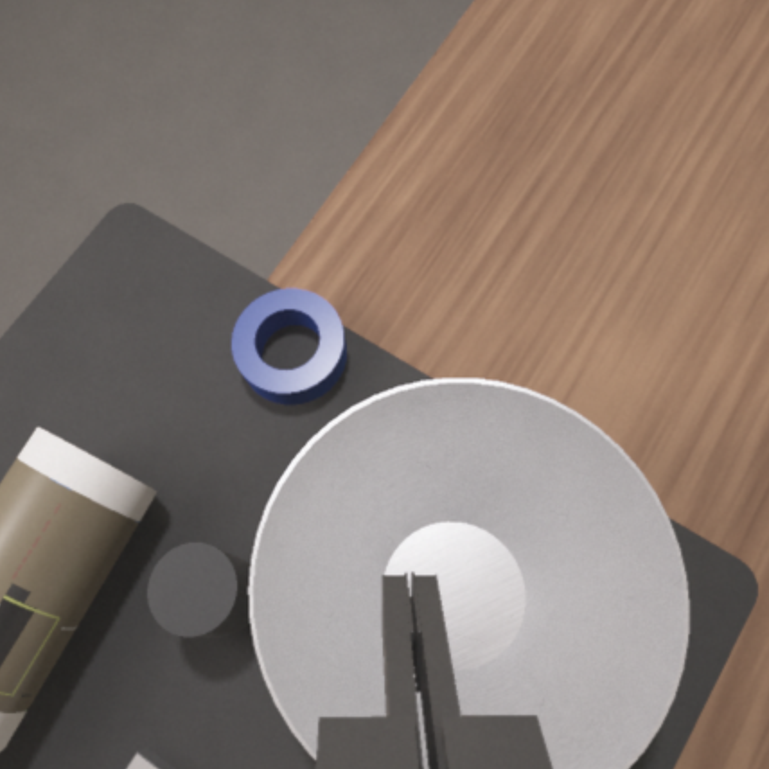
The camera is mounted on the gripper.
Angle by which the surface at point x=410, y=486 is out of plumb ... 35°
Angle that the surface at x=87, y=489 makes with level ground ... 32°
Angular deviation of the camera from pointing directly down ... 19°
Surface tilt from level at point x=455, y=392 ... 71°
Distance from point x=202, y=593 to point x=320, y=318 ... 5.4 in
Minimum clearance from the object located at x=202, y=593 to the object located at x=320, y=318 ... 3.0 in
